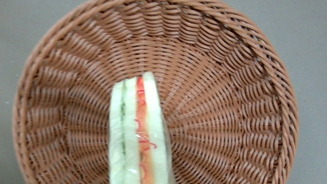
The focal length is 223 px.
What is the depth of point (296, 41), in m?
0.253
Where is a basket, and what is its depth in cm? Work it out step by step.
Location: (240, 69)
Edge pixels: (24, 177), (284, 65)
Apparent span = sqrt((284 - 24)**2 + (177 - 65)**2) = 283 px
Actual span ~ 29.1 cm
Distance from the camera = focal length * actual span / apparent span = 223 * 29.1 / 283 = 22.9 cm
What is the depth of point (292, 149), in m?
0.218
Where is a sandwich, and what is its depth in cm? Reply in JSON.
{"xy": [138, 161], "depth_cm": 18.3}
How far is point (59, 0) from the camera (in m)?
0.261
